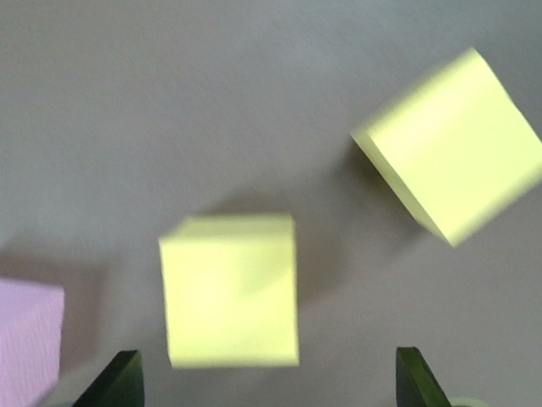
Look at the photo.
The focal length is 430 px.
(1) Still short of the pink block located at (x=0, y=325) after the jaws advance 2 cm straight ahead? Reply YES or NO.
Solution: YES
(2) how far do the fingers have to go forward to get to the yellow block located at (x=227, y=264)
Solution: Approx. 3.5 cm.
(3) Tell me the horizontal and vertical moves to align the end effector with the yellow block located at (x=227, y=264).
Solution: Go 2.1 cm left and 2.6 cm up.
(4) Tell me if the pink block located at (x=0, y=325) is further right than the fingers. Reply YES or NO.
Solution: NO
